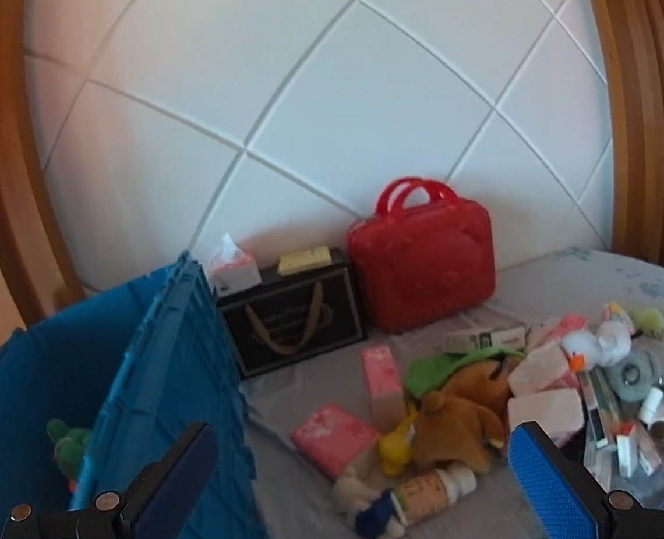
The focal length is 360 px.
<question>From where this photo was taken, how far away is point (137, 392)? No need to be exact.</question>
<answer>22 centimeters</answer>
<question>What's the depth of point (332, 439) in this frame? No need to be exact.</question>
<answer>45 centimeters</answer>
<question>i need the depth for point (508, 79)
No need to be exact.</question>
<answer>76 centimeters</answer>
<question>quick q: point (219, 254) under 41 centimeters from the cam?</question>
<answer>No</answer>
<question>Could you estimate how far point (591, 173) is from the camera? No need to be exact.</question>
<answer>90 centimeters</answer>
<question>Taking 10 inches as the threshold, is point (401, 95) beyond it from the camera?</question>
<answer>Yes</answer>
